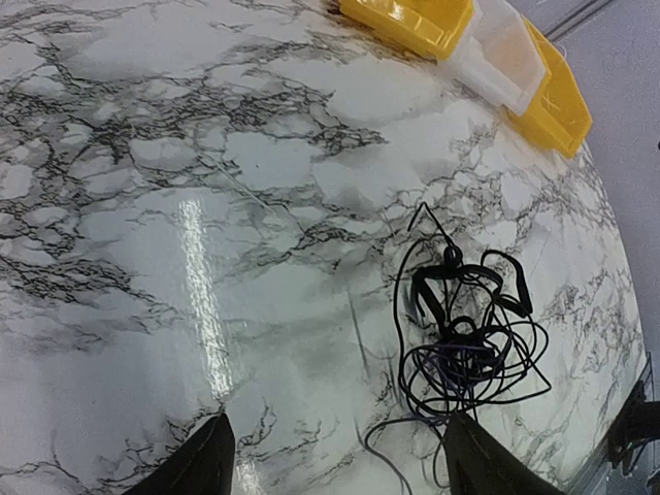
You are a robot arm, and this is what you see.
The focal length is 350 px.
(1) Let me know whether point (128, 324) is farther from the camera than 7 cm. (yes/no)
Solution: Yes.
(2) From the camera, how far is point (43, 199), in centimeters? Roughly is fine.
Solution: Approx. 14 cm.
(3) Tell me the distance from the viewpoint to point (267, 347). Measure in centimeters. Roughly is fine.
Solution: Approx. 18 cm.
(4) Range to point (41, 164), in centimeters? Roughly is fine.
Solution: Approx. 14 cm.
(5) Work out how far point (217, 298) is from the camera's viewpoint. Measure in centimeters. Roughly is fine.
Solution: Approx. 17 cm.
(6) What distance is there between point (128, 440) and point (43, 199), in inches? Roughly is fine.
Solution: Approx. 5 in.
